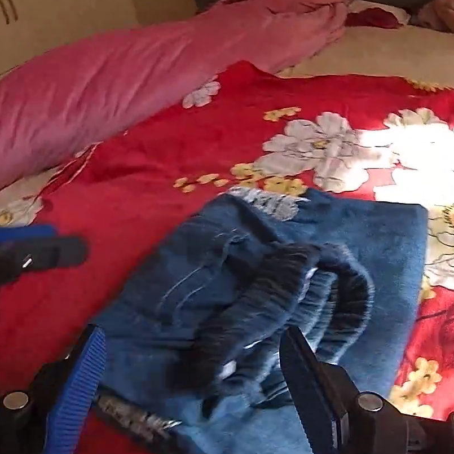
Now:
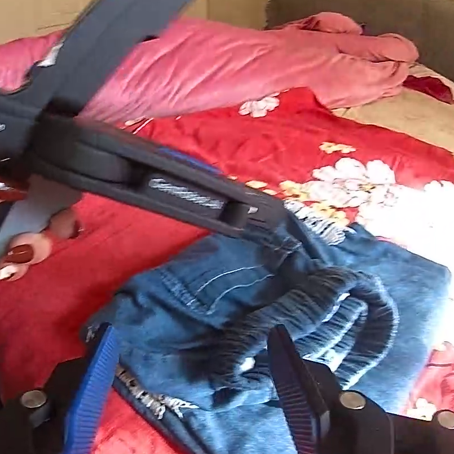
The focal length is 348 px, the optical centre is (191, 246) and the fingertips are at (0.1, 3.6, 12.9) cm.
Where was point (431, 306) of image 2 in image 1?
[407, 255]
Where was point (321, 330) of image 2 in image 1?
[296, 315]
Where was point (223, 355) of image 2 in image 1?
[200, 366]
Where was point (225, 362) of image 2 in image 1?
[204, 373]
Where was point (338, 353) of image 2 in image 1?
[315, 335]
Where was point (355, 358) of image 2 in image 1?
[333, 338]
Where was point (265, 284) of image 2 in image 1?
[224, 281]
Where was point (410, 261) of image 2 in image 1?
[374, 213]
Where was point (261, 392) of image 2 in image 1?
[241, 397]
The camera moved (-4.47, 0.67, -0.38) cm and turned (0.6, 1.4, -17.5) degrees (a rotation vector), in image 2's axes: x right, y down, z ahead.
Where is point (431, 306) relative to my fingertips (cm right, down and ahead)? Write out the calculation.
Same point in image 1: (407, 255)
Lens distortion: too large to triangulate
Depth ≈ 20.8 cm
Right of the camera ≈ 17.6 cm
Down from the camera ≈ 4.4 cm
From the fingertips = (right, down, depth) − fingertips = (17.6, 4.4, 20.8) − (0.1, 3.6, 12.9) = (17.5, 0.8, 7.9) cm
If I closed now, would that point be between the fingertips? no
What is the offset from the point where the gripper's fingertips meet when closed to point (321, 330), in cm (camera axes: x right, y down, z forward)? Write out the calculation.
Same point in image 1: (296, 315)
Lens distortion: too large to triangulate
Depth ≈ 17.7 cm
Right of the camera ≈ 7.1 cm
Down from the camera ≈ 4.6 cm
From the fingertips = (right, down, depth) − fingertips = (7.1, 4.6, 17.7) − (0.1, 3.6, 12.9) = (7.0, 1.0, 4.8) cm
If I closed now, would that point be between the fingertips? no
